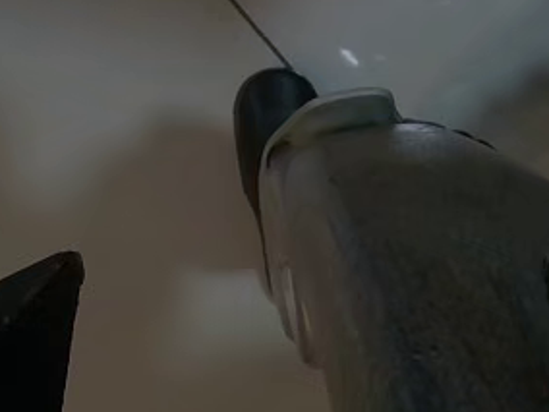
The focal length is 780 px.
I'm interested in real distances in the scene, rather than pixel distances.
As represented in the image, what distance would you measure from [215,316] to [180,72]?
0.19 meters

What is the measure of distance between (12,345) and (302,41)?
0.51 metres

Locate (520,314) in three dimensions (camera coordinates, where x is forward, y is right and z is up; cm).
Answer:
(12.5, 4.0, -1.7)

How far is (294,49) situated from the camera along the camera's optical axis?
0.57m

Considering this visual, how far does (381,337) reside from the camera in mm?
128

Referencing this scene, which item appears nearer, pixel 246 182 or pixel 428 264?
pixel 428 264

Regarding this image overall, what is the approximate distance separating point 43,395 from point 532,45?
1.818ft

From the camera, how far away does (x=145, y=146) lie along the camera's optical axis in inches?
22.86

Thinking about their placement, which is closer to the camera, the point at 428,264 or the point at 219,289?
the point at 428,264

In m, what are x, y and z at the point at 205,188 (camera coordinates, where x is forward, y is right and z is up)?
(0.594, -0.053, 0.013)

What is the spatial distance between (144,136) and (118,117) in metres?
0.02

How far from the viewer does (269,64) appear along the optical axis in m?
0.57

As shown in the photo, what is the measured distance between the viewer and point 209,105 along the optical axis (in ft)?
1.89

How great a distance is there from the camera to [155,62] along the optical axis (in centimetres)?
56.5

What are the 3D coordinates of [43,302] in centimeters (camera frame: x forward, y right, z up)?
(9.5, -2.8, -1.2)

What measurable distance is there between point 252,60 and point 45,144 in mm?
166

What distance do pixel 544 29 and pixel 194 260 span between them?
1.038ft

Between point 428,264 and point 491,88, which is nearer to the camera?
point 428,264

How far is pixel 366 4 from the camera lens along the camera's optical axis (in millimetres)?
569

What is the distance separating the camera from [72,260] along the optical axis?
0.11m

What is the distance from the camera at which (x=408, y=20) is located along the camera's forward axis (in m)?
0.57
